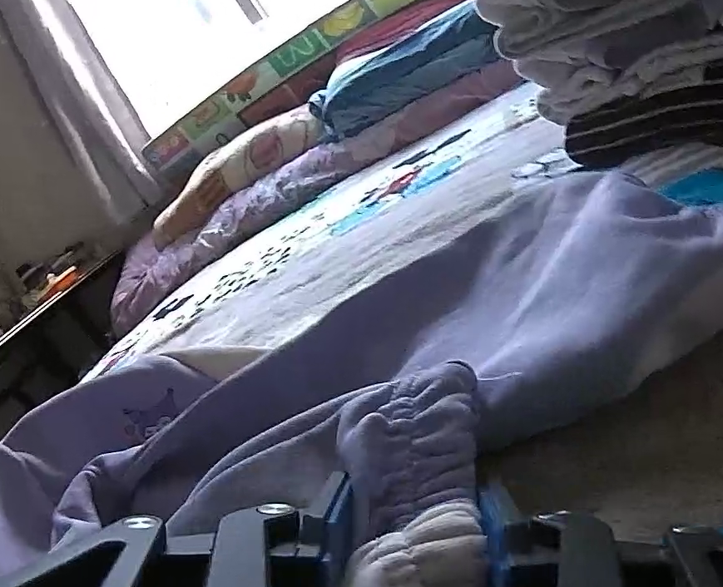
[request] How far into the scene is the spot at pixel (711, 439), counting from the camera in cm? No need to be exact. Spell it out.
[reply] Thirteen centimetres.
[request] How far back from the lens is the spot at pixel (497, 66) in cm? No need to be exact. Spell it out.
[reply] One hundred fifteen centimetres.
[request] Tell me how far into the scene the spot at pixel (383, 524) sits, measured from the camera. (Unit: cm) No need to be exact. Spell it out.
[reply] Thirteen centimetres.
